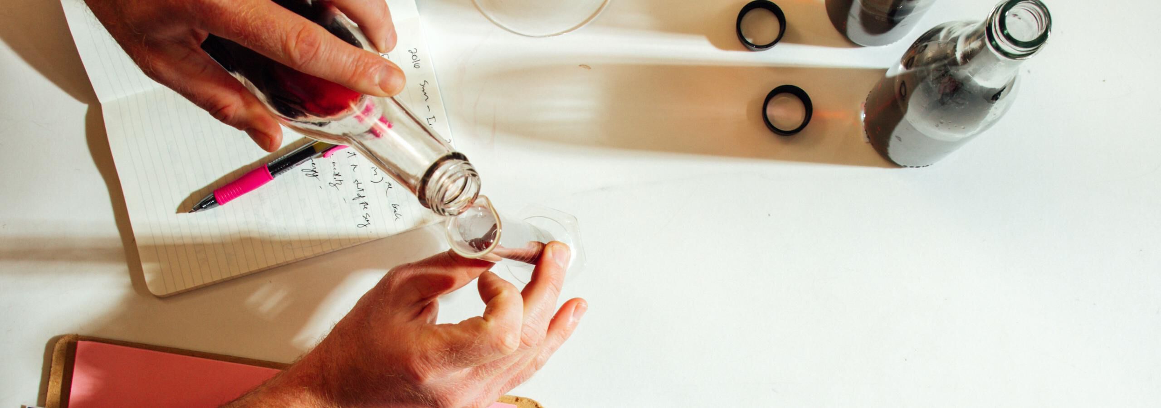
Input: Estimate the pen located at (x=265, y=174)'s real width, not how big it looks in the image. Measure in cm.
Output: ~1.3 cm
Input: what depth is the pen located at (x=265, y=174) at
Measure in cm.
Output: ~56.1 cm
